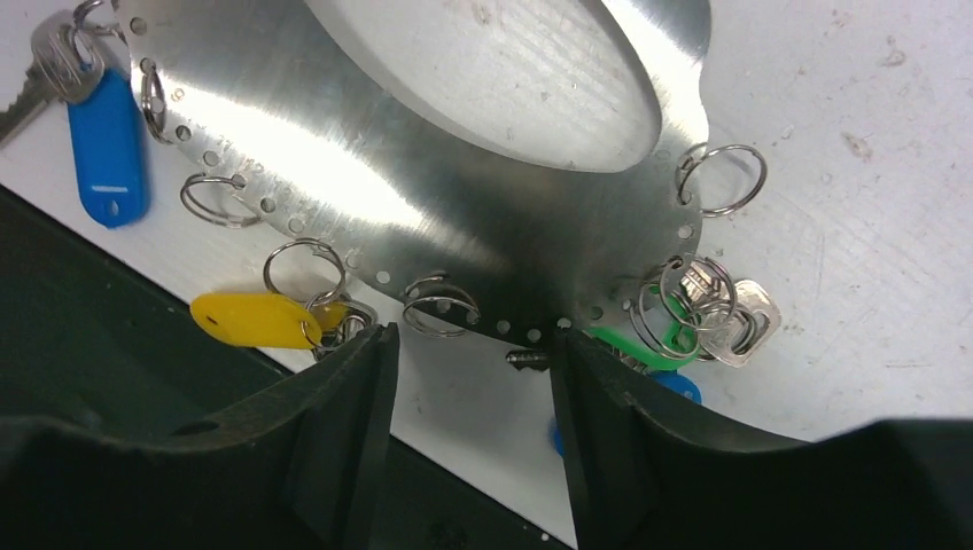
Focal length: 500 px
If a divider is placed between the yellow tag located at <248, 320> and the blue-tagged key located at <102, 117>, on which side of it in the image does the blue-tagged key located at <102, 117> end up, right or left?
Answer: left
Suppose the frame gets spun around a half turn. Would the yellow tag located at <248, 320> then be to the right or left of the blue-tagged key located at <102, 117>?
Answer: left
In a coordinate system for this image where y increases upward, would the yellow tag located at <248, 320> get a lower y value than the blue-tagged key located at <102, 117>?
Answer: yes
